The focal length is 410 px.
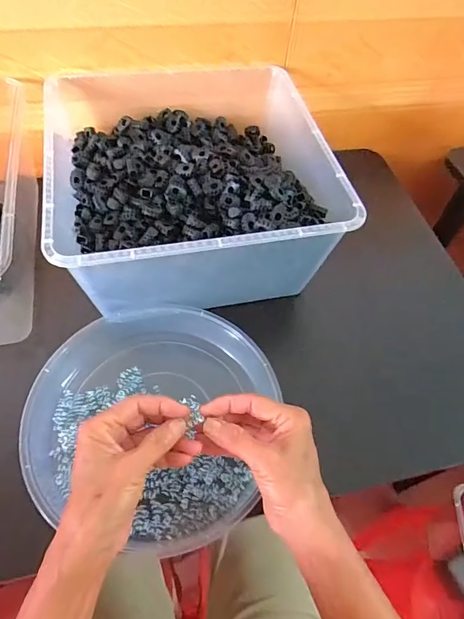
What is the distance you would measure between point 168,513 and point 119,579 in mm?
213

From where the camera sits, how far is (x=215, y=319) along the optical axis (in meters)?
0.448

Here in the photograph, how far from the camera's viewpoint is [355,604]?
288mm

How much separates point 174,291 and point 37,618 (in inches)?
11.50

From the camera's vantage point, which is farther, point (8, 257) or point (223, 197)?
point (223, 197)

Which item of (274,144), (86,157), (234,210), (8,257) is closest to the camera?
(8,257)

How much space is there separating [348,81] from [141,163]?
1.137 ft

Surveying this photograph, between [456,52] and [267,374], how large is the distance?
58.4 cm

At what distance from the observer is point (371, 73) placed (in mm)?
601

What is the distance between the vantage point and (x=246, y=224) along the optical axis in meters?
0.410

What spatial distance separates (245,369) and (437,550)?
454mm

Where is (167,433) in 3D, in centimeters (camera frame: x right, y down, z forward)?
(-4.9, 9.5, 31.7)

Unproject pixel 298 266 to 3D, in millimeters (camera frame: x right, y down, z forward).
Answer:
(75, -48, 461)

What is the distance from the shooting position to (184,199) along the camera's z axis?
17.46 inches

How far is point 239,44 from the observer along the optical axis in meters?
0.520

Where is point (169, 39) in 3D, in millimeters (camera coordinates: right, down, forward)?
(-76, -325, 498)

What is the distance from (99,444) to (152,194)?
0.261 m

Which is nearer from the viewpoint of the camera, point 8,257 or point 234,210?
point 8,257

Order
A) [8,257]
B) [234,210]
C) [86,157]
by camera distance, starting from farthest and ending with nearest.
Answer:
[86,157] > [234,210] > [8,257]

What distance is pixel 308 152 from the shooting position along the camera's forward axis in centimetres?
47.9

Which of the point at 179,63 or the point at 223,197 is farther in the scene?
the point at 179,63

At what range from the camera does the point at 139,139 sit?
0.510 meters

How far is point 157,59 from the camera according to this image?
0.515 m
